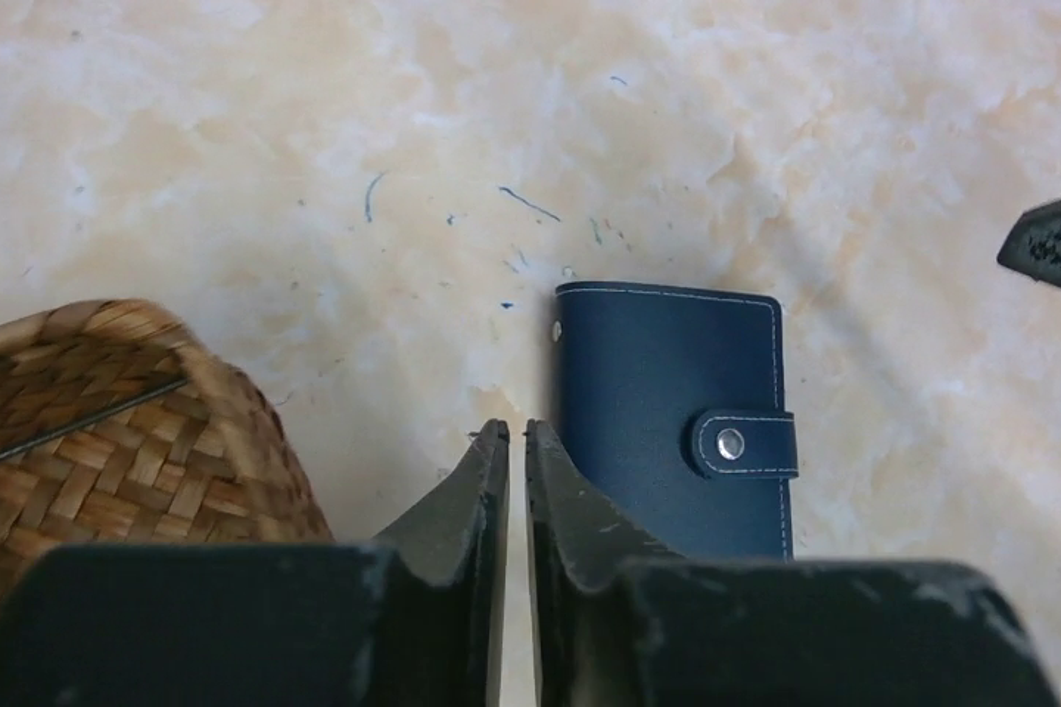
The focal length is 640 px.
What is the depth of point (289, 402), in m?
0.196
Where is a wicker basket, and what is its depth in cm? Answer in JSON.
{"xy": [74, 427], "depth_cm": 17.4}
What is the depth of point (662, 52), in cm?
25.4
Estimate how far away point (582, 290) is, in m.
0.207
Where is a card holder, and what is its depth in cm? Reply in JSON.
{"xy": [677, 427], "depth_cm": 20.0}
